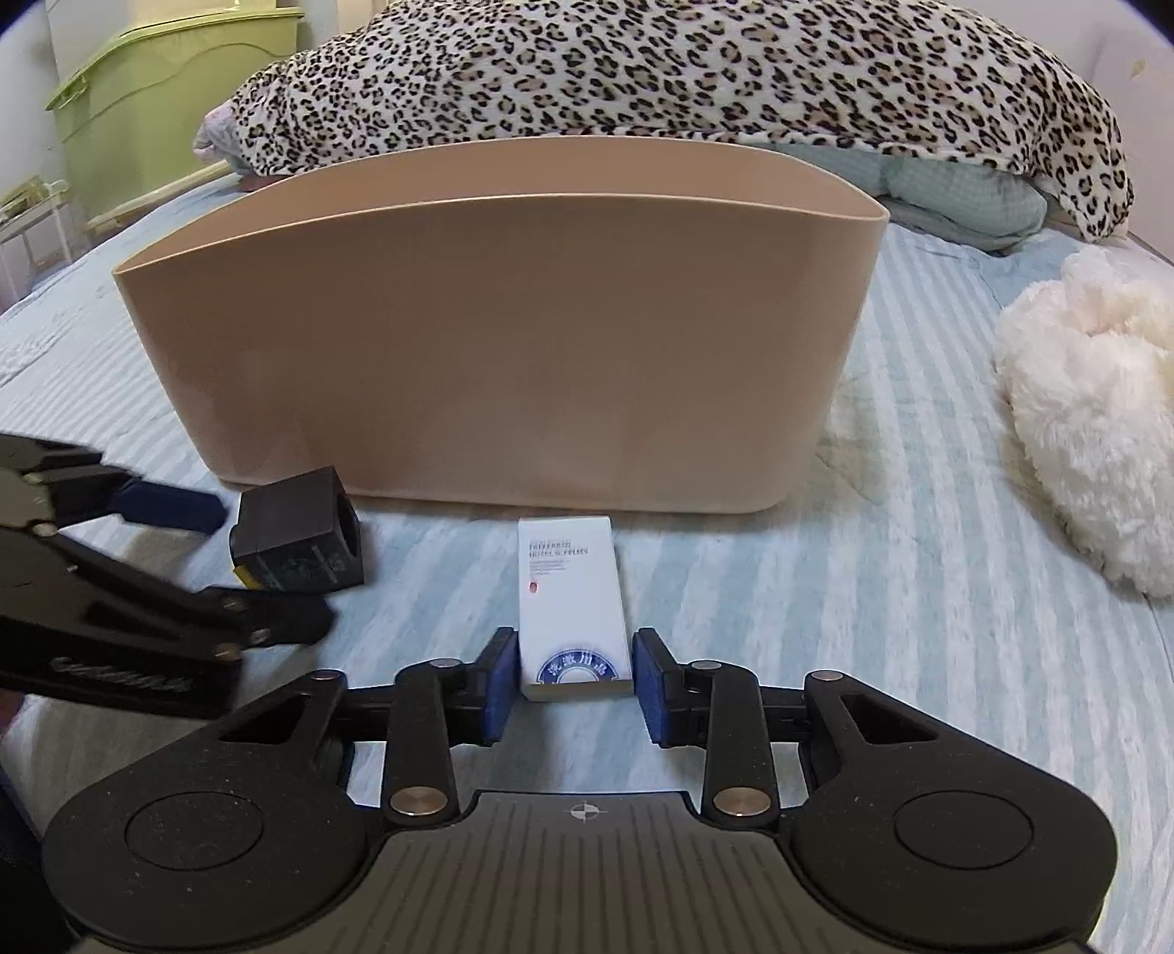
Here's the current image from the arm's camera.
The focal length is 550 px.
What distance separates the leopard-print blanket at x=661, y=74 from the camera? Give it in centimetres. I'd say 49.7 cm.
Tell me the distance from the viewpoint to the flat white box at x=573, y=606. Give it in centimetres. About 14.4 cm from the camera.
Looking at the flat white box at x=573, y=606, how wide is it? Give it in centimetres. Something like 2.8 cm.
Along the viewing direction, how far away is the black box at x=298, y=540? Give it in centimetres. The black box at x=298, y=540 sits about 16.4 cm away.
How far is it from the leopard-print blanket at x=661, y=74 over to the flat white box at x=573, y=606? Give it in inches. Best guess: 26.1 in.
